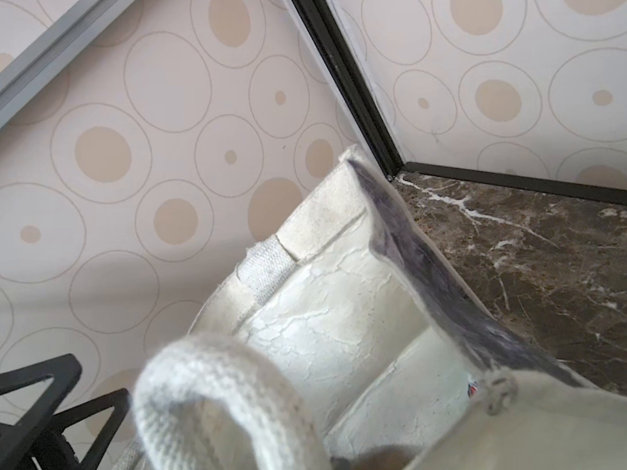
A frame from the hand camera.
The range from the camera to the point at x=349, y=63 is 23.6 inches.
Looking at the point at x=32, y=292 and the point at x=380, y=79, the camera sits closer to the point at x=32, y=292.
Checking the point at x=508, y=147 against the point at x=273, y=263, the farther from the camera turns out to be the point at x=508, y=147.
